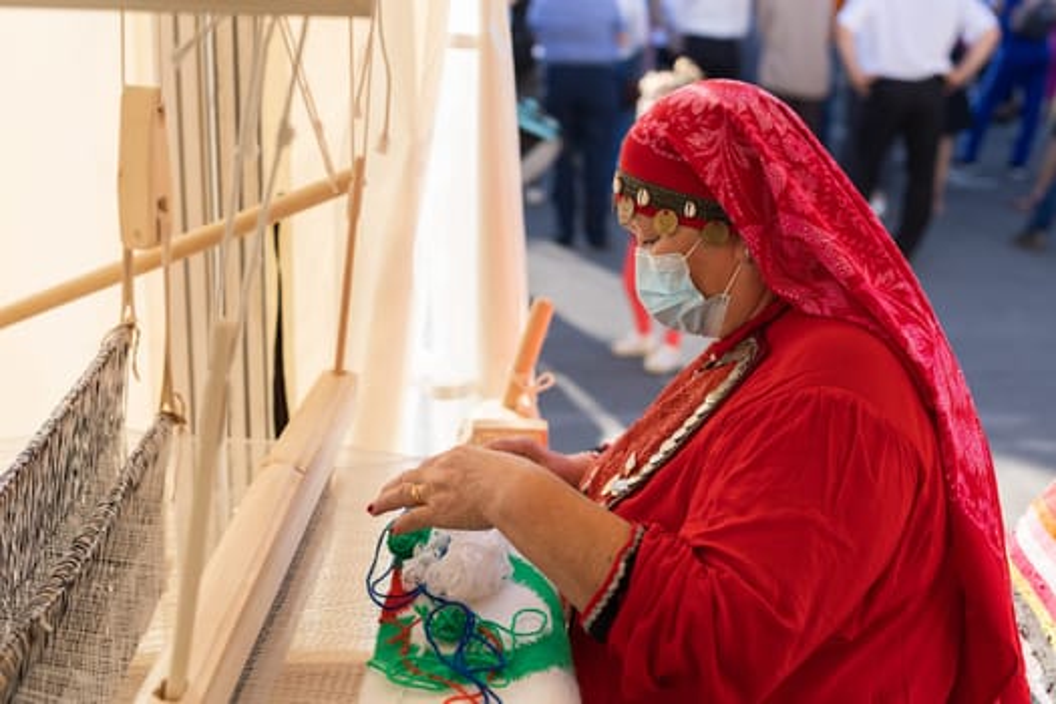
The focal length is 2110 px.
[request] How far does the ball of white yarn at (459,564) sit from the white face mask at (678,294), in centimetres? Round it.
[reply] Around 37 centimeters
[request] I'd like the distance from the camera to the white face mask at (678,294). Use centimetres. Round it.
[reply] Around 223 centimeters
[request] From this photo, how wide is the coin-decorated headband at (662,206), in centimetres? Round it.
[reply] Around 5 centimeters
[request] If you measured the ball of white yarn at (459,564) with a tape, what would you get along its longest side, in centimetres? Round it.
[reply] Around 11 centimeters
